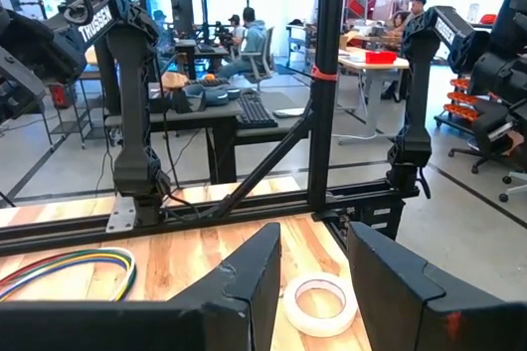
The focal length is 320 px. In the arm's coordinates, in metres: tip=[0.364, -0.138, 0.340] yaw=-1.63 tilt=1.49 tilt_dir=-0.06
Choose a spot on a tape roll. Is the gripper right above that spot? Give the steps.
Tape roll: pixel (318, 327)
Going straight down, the gripper lands: below the image
Gap right in the image ≈ 0.035 m
Gap up in the image ≈ 0.238 m
Image right, in the arm's axes = (cos(yaw), sin(yaw)) = (cos(-1.63), sin(-1.63)) = (-0.059, -0.998)
Image up, in the arm's axes = (-sin(yaw), cos(yaw)) = (0.998, -0.059)
Move = gap right * image right + gap up * image up = 0.035 * (-0.059, -0.998) + 0.238 * (0.998, -0.059) = (0.235, -0.049) m
New position = tip + move = (0.364, -0.138) + (0.235, -0.049) = (0.599, -0.187) m
Length of the move = sqrt(0.235^2 + (-0.049)^2) = 0.240 m
Lined up (within 0.02 m)? 0.240 >= 0.02, so no
